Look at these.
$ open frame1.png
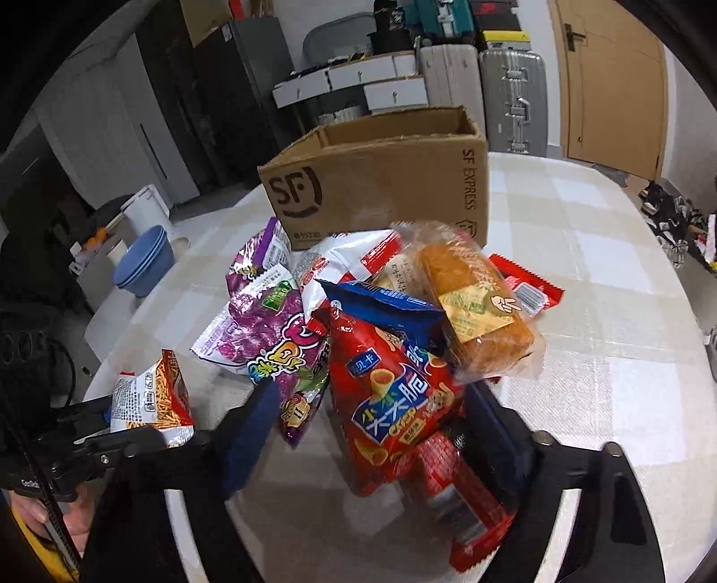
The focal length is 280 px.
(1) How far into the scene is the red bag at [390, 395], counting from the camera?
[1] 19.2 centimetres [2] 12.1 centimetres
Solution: 2
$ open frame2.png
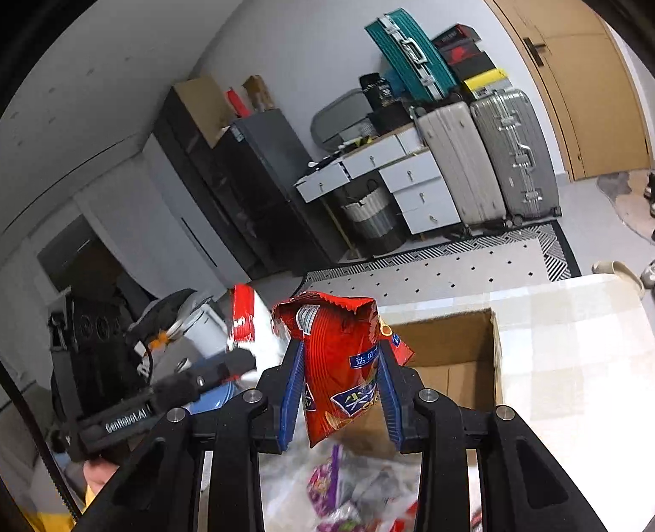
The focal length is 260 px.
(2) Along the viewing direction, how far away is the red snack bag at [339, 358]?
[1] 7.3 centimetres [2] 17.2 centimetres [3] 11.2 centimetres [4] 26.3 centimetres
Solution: 3
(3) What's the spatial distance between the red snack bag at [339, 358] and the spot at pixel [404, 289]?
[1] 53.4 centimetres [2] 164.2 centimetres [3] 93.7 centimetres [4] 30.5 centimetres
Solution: 2
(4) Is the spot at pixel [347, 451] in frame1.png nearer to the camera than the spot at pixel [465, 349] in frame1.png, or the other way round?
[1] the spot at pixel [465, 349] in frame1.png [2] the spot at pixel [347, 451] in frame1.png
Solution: 1
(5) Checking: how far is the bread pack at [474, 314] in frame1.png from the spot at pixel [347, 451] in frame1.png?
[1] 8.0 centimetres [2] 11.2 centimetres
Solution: 2
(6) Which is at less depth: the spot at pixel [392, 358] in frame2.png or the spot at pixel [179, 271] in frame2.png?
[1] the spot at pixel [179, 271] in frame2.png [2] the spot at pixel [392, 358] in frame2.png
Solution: 2
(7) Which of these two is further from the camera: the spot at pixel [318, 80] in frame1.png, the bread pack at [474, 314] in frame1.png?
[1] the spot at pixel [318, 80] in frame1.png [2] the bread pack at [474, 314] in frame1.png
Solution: 1
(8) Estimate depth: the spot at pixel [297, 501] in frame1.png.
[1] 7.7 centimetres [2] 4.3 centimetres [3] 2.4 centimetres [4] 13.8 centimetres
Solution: 4
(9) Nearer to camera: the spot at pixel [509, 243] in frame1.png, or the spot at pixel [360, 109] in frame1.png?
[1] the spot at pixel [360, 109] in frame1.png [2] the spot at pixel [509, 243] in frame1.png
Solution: 2
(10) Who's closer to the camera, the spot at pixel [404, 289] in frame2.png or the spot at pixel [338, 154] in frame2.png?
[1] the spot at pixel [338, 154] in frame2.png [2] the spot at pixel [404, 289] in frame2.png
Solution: 2
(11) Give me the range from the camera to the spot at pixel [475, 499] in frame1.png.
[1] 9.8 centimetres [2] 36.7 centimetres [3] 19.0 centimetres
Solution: 1
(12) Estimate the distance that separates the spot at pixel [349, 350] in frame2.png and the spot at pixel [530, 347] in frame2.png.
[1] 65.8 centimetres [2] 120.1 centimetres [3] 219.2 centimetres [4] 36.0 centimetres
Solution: 4
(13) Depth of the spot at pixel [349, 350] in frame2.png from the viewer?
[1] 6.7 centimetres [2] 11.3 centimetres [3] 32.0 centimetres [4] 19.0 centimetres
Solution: 2
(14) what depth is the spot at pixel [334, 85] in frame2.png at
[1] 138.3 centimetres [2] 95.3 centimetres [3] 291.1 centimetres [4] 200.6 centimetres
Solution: 4
